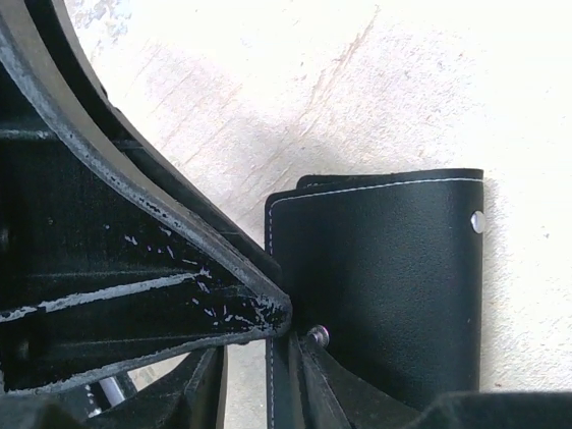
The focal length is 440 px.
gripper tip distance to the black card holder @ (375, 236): 5cm
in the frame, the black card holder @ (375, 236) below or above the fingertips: above
